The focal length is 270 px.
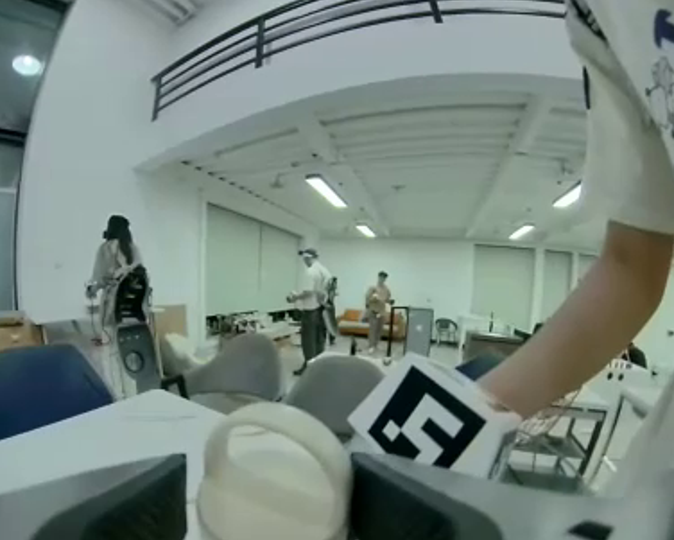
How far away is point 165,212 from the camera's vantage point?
2.91 meters

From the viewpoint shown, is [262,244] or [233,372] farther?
[262,244]

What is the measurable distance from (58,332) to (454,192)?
5.18 metres

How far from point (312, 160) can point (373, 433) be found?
11.636ft

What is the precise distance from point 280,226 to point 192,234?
2189mm

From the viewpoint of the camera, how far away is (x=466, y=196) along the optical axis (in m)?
4.27

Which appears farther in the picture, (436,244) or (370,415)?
(436,244)

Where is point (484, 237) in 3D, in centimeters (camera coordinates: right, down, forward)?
(315.1, -75.2, 573.1)

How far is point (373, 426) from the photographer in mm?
144

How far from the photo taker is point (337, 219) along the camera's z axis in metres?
5.72

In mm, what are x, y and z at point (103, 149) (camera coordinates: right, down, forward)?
(-2325, -1407, 2132)

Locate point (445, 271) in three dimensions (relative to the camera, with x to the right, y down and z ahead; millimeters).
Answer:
(2290, -5, 5766)

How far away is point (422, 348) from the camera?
399.8 centimetres

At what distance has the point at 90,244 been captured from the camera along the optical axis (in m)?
2.02

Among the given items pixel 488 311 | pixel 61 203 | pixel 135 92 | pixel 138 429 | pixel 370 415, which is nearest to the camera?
pixel 370 415

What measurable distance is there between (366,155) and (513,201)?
8.703ft

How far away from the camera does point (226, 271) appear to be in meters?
4.04

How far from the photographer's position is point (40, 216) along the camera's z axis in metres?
1.56

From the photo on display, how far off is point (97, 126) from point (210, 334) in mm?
3077

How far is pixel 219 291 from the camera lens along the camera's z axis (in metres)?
3.88

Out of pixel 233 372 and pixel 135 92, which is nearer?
pixel 233 372

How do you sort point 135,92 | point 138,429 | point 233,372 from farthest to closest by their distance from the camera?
1. point 135,92
2. point 233,372
3. point 138,429

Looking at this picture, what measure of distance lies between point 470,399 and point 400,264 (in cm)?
600.3
